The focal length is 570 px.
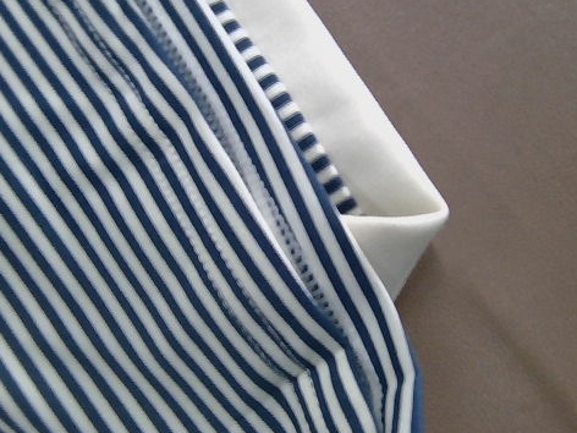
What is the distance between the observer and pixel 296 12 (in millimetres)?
163

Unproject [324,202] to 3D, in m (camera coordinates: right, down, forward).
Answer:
(0.009, -0.004, 0.147)

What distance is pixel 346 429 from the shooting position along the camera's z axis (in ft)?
0.464

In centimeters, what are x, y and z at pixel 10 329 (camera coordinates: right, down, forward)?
(-7.3, 3.0, 14.8)

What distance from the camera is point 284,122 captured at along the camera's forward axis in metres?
0.153

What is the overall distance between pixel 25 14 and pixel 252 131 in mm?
72

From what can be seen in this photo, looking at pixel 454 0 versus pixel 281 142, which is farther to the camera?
pixel 454 0

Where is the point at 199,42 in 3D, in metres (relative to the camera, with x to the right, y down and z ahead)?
(-0.024, -0.047, 0.156)

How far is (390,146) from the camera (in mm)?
153

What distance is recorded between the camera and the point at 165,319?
0.149 meters

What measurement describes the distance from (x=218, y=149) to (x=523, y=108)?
0.091 meters

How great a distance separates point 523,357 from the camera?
0.525 ft

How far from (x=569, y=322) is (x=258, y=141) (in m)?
0.103

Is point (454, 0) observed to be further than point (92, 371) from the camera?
Yes

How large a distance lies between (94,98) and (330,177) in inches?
2.63

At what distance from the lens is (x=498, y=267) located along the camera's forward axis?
163 millimetres

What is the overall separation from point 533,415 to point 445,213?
0.064m

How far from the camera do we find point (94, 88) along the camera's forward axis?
0.155 meters

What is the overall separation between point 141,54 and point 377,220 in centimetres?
7.8

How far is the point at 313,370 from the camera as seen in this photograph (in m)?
0.147
